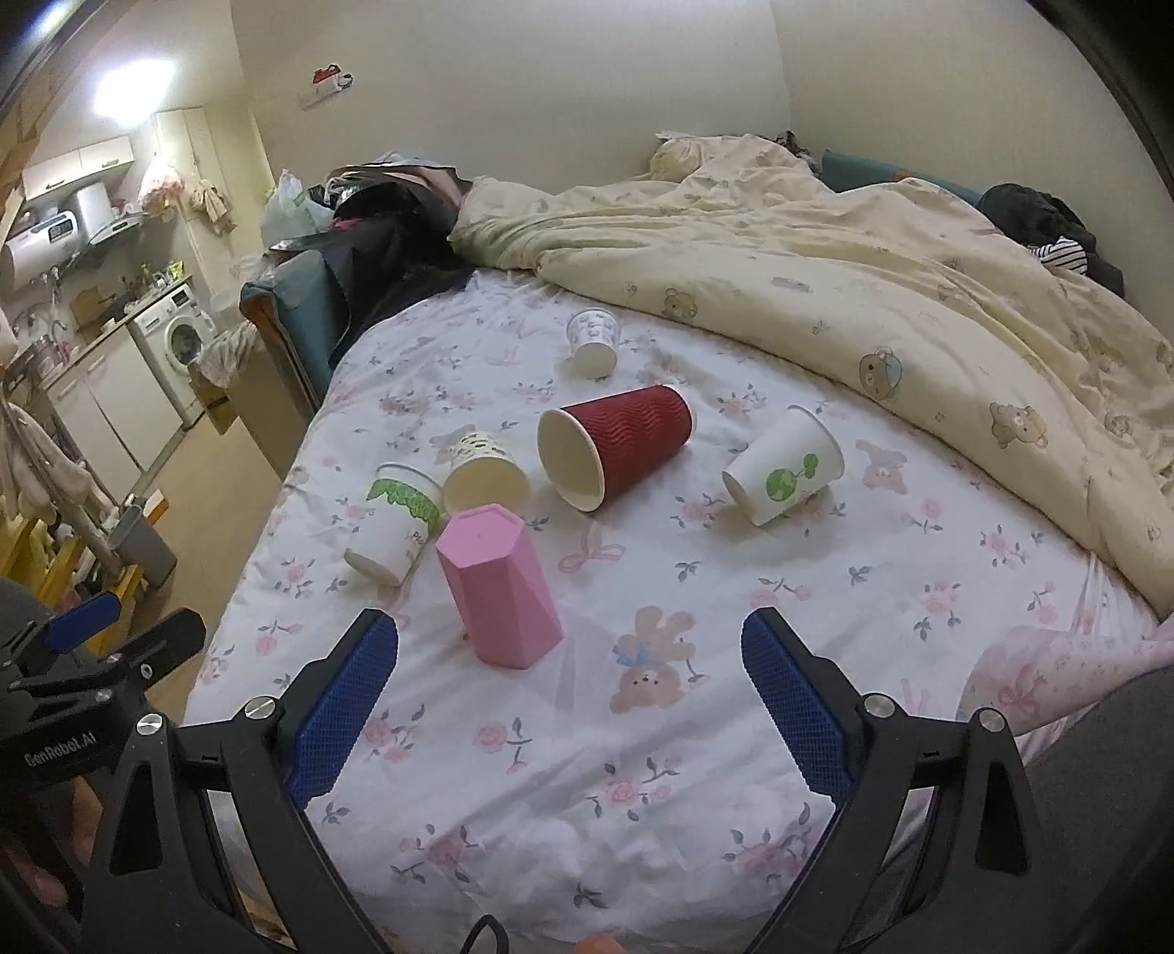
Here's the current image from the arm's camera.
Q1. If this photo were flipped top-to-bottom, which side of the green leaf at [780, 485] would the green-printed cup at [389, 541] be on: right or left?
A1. Left.

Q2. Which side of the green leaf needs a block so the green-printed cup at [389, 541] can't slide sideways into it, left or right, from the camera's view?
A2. Left.

